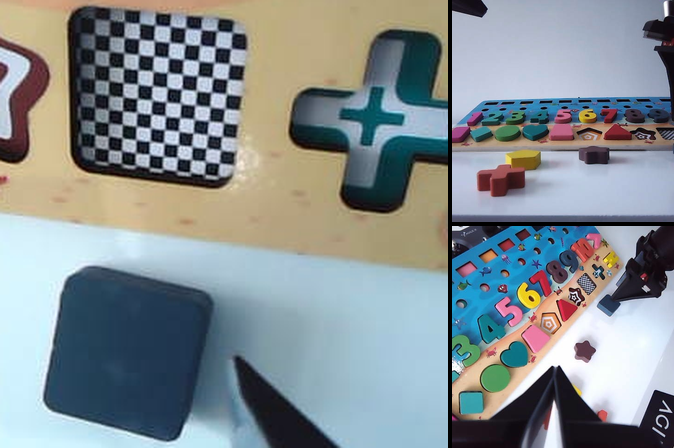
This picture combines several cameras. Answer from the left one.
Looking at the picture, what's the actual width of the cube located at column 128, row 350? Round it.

3 cm

